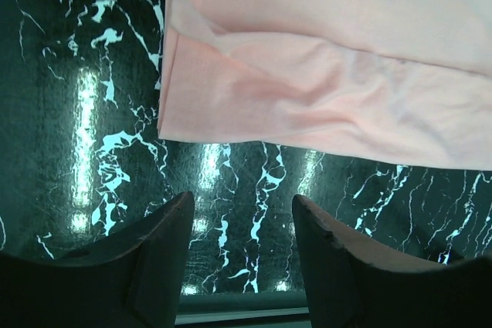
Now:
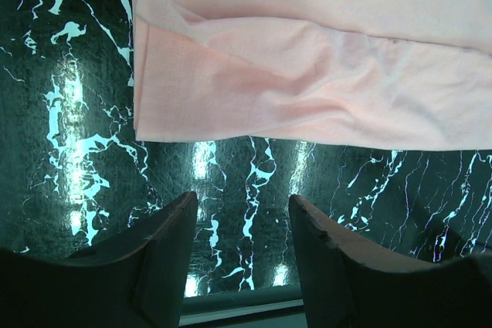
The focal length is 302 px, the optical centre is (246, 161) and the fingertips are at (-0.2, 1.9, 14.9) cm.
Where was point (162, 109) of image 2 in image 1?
[184, 111]
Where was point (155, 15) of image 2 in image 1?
[185, 26]
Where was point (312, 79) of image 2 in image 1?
[324, 92]
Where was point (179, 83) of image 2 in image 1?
[201, 89]
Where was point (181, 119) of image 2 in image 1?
[200, 121]
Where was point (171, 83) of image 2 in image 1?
[194, 88]
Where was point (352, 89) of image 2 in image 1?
[361, 104]
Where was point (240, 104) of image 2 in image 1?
[256, 111]
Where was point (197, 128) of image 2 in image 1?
[215, 131]
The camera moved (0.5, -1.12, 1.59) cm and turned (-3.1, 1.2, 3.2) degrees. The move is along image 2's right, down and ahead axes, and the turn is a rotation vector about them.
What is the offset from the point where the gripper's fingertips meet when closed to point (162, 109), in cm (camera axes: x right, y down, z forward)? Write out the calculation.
Same point in image 1: (184, 111)
Lens distortion: small
Without the rotation = (184, 111) rotated by (3.1, -1.2, -3.2) degrees = (174, 98)
Shift in x = 174 - 162 = 12 px
Pixels from centre = 174 - 246 = -72 px
Depth = (focal length * move right - pixels from centre * move ahead) / shift = (302 * 0.5 - (-72) * 1.59) / 12 = (151 - (-114.48)) / 12 = 265.48 / 12 = 22.1 cm
Right of the camera = (x - centre x) * depth / focal length = (162 - 246) * 22.1 / 302 = -6.1 cm
Down from the camera = (y - centre y) * depth / focal length = (109 - 161) * 22.1 / 302 = -3.8 cm
From the fingertips = (right, down, depth) - fingertips = (-6.1, -3.8, 22.1) - (-0.2, 1.9, 14.9) = (-5.9, -5.7, 7.2) cm
Would closing now pinch that exact spot? no
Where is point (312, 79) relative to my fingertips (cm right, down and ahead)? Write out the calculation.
Same point in image 1: (324, 92)
Lens distortion: small
Without the rotation = (324, 92) rotated by (3.1, -1.2, -3.2) degrees = (314, 71)
Shift in y = 71 - 79 = -8 px, too small to triangulate
Depth ~ 23.6 cm
Right of the camera = (x - centre x) * depth / focal length = (312 - 246) * 23.6 / 302 = 5.2 cm
Down from the camera = (y - centre y) * depth / focal length = (79 - 161) * 23.6 / 302 = -6.4 cm
From the fingertips = (right, down, depth) - fingertips = (5.2, -6.4, 23.6) - (-0.2, 1.9, 14.9) = (5.4, -8.3, 8.7) cm
Would closing now pinch that exact spot? no
